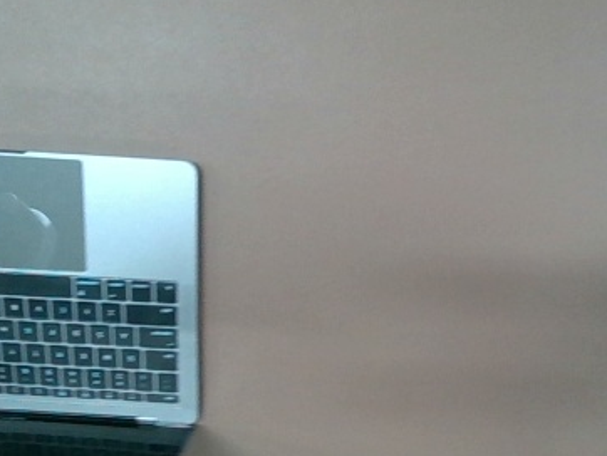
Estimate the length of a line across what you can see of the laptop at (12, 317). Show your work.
Actual span: about 21.4 cm
Edge pixels: (8, 417), (21, 150)
Span in pixels = sqrt((21 - 8)^2 + (417 - 150)^2) = 267 px
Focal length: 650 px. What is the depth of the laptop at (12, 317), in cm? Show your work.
Distance = focal length * actual span / span in pixels = 650 * 21.4 / 267 = 52.1 cm
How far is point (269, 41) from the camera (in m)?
0.469
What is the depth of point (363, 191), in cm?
49.5
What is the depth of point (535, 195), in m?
0.497
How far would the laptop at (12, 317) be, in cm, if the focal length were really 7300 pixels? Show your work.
Distance = focal length * actual span / span in pixels = 7300 * 21.4 / 267 = 585.1 cm
